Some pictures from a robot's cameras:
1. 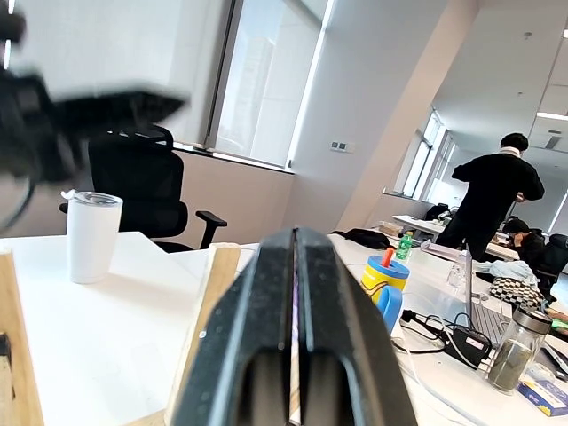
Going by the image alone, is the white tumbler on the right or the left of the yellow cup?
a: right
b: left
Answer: b
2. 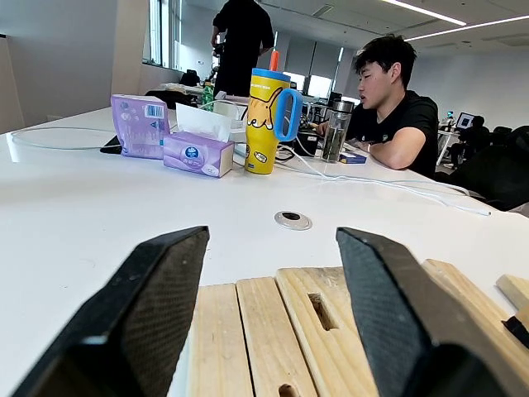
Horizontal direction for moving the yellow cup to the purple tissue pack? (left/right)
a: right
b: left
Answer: b
